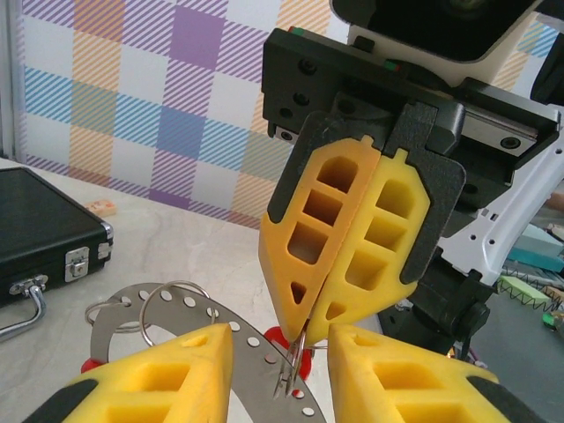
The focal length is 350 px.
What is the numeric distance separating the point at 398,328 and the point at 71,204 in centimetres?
45.6

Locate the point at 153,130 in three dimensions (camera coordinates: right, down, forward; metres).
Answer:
(-0.246, -0.163, 0.688)

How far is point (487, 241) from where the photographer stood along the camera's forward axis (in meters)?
0.376

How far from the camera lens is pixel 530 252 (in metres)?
0.878

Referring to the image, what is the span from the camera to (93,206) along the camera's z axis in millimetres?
551

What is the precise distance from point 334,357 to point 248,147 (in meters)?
0.630

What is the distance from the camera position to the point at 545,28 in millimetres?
582

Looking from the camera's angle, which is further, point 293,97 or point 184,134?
point 184,134

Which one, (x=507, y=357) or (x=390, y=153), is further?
(x=507, y=357)

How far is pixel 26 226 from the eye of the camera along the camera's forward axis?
0.380m

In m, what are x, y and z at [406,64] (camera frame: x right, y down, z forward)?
(0.045, -0.051, 0.120)

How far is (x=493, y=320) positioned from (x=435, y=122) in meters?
0.624

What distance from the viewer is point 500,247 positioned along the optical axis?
0.372 meters

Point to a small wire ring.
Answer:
(168, 304)

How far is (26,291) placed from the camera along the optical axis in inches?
13.78

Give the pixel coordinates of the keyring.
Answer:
(294, 354)

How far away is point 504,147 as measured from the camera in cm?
12.2

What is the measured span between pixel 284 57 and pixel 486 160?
86 millimetres

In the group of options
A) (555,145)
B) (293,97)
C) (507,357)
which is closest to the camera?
(293,97)
